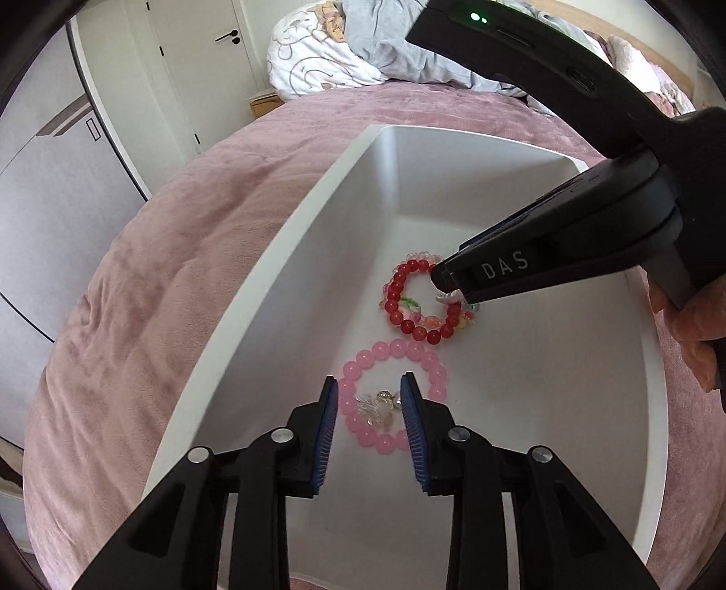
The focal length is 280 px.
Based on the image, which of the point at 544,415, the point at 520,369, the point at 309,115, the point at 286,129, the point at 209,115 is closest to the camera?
the point at 544,415

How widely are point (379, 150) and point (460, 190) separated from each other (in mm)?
83

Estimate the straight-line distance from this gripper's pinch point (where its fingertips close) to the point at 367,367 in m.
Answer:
0.055

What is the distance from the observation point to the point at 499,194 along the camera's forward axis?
0.686 ft

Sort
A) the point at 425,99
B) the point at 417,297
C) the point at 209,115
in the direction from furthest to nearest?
the point at 209,115 > the point at 425,99 > the point at 417,297

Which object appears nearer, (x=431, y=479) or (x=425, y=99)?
(x=431, y=479)

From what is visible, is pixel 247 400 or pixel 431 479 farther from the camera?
pixel 247 400

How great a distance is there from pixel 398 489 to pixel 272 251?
148 mm

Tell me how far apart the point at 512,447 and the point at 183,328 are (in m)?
0.268

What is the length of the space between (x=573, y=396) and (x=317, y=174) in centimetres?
35.5

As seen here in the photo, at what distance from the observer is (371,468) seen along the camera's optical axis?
151 millimetres

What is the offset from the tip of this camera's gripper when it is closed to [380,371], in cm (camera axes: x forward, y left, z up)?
(5.3, -1.0, -0.4)

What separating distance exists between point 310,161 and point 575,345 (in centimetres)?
38.0

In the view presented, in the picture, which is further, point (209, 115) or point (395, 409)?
point (209, 115)

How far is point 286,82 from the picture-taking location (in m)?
0.605

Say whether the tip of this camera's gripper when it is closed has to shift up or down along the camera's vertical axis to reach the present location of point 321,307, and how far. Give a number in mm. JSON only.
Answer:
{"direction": "up", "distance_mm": 38}

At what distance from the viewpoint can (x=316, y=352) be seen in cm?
15.8

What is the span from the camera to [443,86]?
0.630 m

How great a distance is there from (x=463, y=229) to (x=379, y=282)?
105 millimetres

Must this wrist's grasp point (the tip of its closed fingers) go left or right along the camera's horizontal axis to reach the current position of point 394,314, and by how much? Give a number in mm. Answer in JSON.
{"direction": "right", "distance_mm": 20}

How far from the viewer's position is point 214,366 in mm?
88

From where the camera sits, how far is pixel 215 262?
24.5 cm

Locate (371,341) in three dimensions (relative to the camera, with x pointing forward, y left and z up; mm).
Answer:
(196, -4, -20)

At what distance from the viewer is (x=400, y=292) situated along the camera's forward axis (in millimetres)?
210

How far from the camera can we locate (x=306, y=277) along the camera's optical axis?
0.131 m

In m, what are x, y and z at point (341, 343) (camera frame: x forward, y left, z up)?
(0.191, 0.017, -0.021)

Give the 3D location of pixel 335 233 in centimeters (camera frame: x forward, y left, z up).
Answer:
(15.1, 1.7, 4.4)
